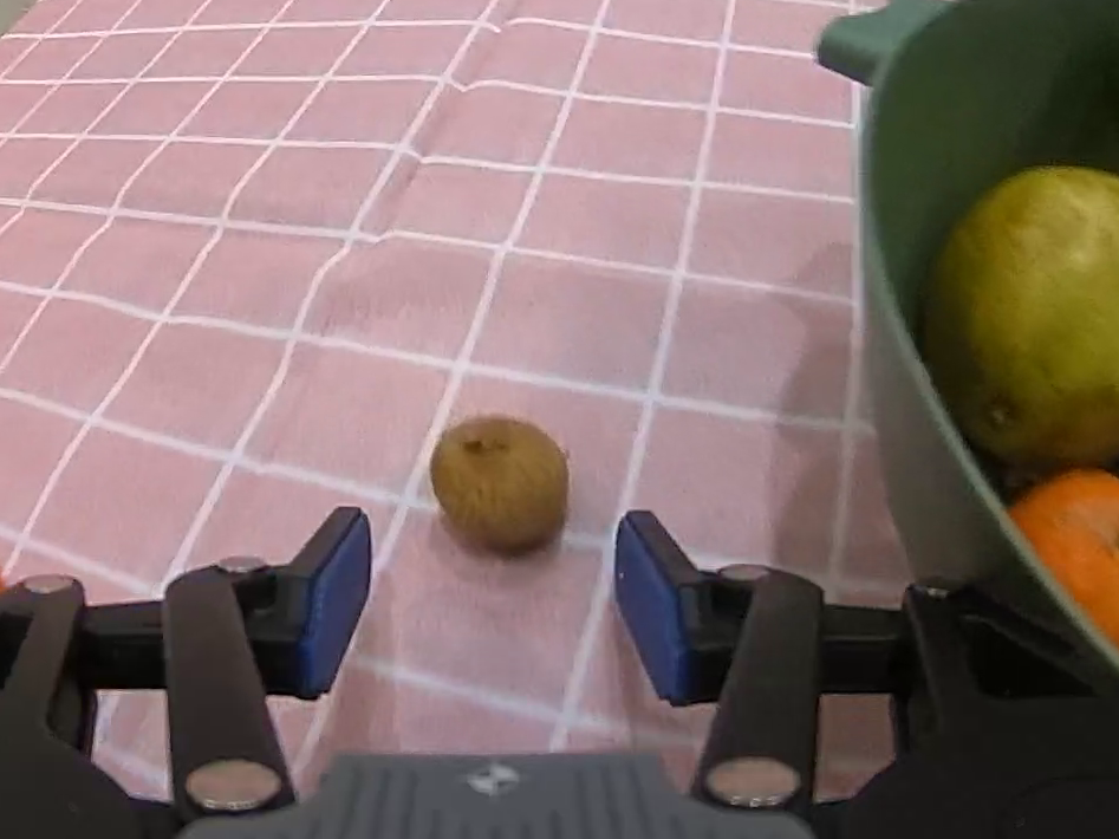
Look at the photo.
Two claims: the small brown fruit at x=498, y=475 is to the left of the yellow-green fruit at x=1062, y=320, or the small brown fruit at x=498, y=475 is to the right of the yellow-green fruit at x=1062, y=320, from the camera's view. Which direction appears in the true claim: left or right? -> left
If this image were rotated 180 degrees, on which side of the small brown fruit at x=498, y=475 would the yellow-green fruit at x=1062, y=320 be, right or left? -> left
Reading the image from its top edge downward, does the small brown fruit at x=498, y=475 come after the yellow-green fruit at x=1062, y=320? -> yes
